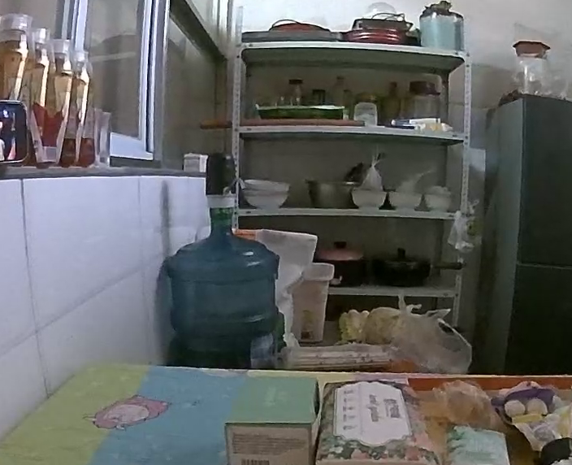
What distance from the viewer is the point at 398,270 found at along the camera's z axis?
86.63 inches

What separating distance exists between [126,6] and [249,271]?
0.76 m

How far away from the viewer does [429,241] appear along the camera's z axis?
236.2cm

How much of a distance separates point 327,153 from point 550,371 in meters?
1.47

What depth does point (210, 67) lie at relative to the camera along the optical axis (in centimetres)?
235.5

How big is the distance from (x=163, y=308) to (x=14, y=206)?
0.67 m

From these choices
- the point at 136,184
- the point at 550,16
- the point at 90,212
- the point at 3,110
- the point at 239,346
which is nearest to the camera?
the point at 3,110

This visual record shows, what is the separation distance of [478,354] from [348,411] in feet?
7.03

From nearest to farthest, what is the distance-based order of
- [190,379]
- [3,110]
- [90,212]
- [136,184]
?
[3,110] → [190,379] → [90,212] → [136,184]

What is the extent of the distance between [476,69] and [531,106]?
62.2cm

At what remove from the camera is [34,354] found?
549mm

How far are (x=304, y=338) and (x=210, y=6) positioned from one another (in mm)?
1649

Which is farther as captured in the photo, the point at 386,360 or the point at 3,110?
the point at 386,360

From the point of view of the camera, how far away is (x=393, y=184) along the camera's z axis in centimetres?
236.2

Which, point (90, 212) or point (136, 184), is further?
point (136, 184)

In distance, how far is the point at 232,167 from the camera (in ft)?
3.86

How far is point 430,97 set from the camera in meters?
2.34

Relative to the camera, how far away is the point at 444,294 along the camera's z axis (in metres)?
2.12

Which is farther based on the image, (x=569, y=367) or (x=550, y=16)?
(x=550, y=16)

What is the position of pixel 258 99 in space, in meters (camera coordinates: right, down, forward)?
(-0.139, -0.666, 2.425)

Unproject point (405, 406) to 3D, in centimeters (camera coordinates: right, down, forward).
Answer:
(9.7, 13.8, 37.7)

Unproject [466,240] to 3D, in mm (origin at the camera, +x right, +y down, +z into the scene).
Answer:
(769, 14, 2045)

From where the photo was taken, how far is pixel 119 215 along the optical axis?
885 mm
